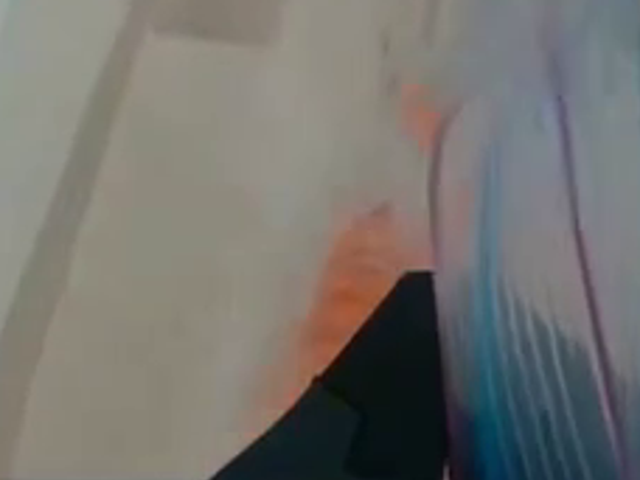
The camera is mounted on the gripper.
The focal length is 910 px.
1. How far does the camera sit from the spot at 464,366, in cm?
8.3 cm
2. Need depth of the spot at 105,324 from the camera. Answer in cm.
24.6 cm
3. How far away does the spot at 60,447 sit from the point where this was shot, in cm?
23.2 cm
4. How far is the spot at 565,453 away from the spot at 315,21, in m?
0.241 m
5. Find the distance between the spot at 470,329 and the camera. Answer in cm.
8.7 cm
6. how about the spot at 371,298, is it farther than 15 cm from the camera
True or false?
True
